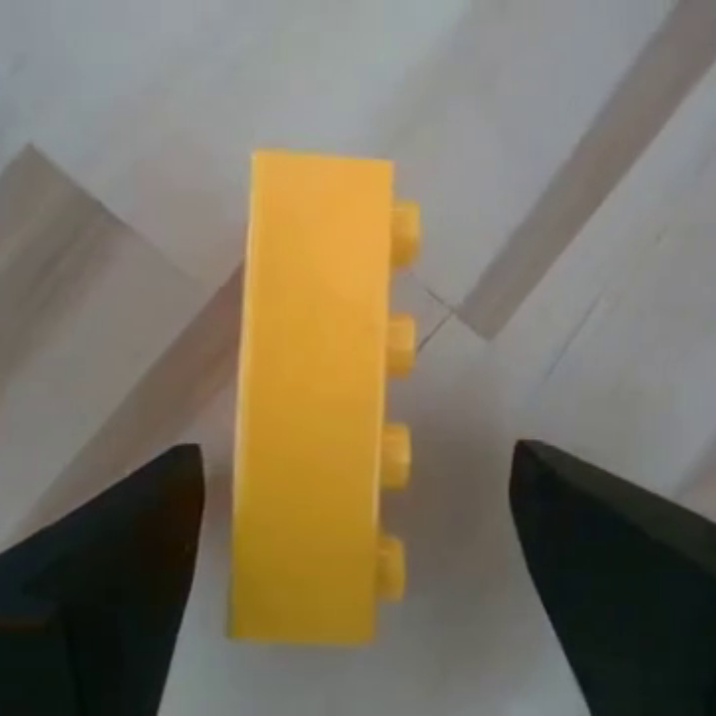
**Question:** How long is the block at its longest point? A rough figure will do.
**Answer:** 6 cm

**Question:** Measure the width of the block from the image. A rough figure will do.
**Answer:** 2 cm

